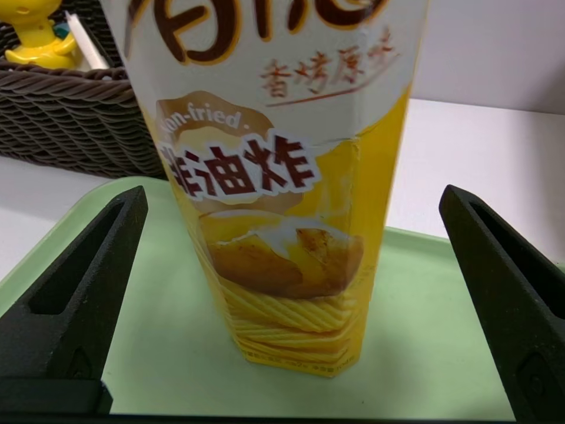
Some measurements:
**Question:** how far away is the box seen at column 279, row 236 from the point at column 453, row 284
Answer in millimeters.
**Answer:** It's about 138 mm.

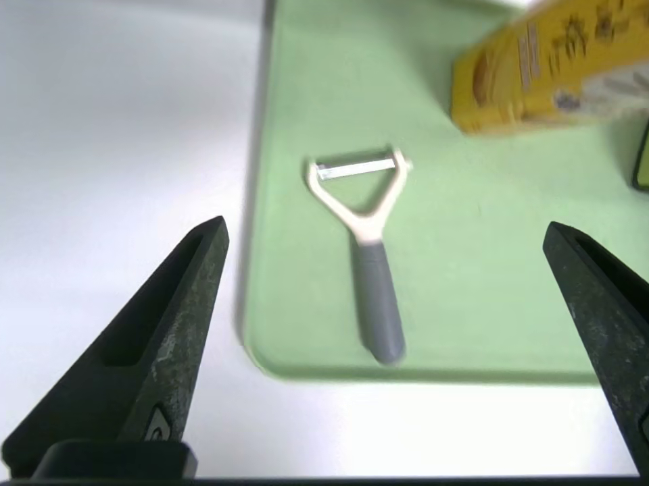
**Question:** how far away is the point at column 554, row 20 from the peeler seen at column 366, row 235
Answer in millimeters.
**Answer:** It's about 158 mm.

